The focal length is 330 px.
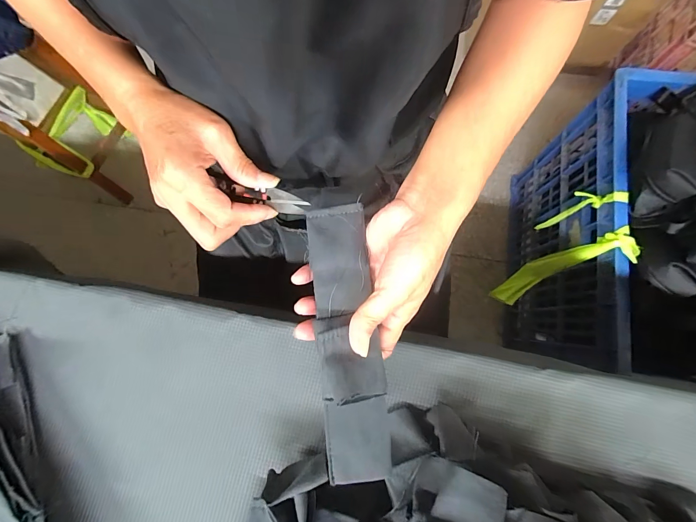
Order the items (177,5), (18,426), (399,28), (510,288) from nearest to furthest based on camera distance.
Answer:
1. (177,5)
2. (399,28)
3. (18,426)
4. (510,288)

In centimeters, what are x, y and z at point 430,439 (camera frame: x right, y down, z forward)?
(7.0, 15.1, 27.7)

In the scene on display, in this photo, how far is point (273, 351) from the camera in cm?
32.1

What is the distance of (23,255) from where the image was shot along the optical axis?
437 mm

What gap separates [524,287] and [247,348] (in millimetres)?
812

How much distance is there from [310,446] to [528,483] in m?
0.174

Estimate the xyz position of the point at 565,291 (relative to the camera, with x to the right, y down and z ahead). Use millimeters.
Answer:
(518, 73, 782)

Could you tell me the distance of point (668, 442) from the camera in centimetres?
28.9

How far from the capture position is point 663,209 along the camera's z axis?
1.988 ft

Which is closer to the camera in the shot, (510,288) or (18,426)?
(18,426)

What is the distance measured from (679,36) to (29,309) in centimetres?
171.8

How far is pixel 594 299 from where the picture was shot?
671 mm

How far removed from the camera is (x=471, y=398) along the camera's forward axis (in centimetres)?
30.3

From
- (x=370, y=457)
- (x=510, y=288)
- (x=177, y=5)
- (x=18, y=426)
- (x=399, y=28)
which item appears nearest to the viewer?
(x=177, y=5)

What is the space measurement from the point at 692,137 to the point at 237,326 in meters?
0.864

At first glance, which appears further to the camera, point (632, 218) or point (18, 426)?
point (632, 218)

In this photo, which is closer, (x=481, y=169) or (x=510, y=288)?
(x=481, y=169)

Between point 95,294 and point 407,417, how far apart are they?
0.329 meters

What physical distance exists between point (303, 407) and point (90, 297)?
0.242 metres

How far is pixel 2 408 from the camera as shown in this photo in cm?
29.6

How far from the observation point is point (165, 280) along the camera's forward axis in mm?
1175

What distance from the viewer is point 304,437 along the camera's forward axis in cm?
30.0

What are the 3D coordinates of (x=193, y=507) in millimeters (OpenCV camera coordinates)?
(-147, 234, 311)
